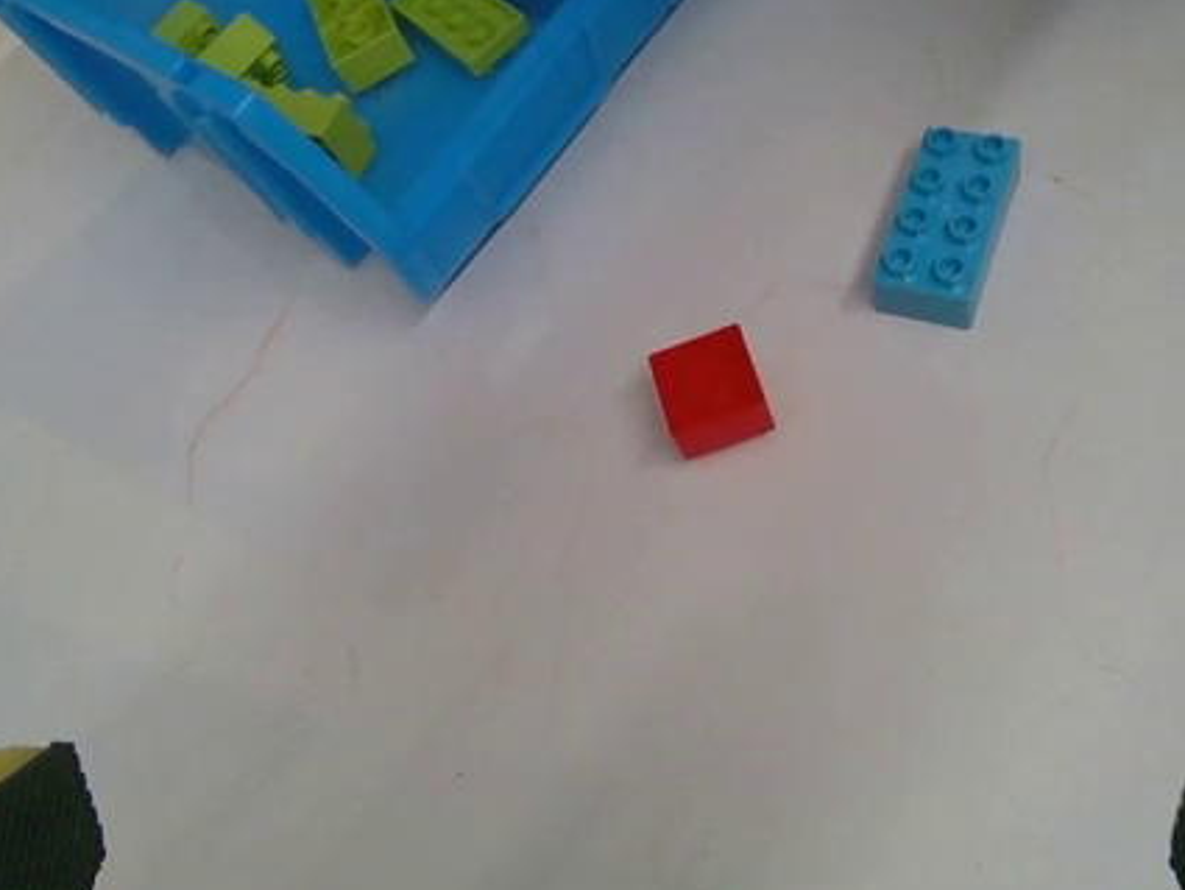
### If the light blue brick seen at (946, 227) were moved slightly leftward in the frame, would it get farther from the small red brick seen at (709, 389) in the image?
no

### From the camera's view, which side of the small red brick seen at (709, 389) faces away from the light blue brick seen at (946, 227), right or left, so a sideways reach there won't hit the light blue brick seen at (946, 227)?
left

